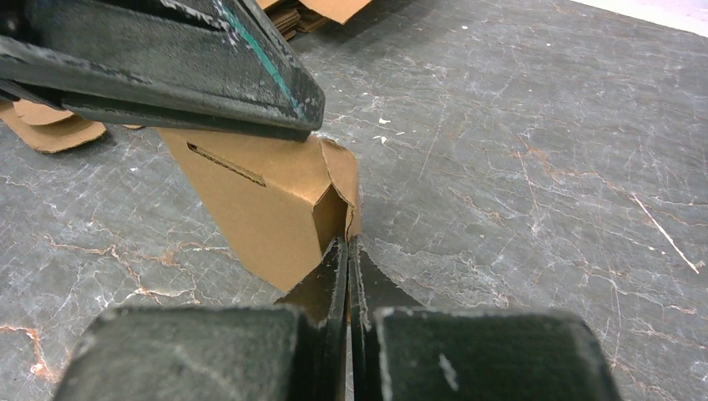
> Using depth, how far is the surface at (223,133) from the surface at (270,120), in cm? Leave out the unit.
4
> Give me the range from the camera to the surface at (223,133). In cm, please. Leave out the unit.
14
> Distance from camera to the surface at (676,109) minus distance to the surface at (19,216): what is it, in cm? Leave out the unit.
5
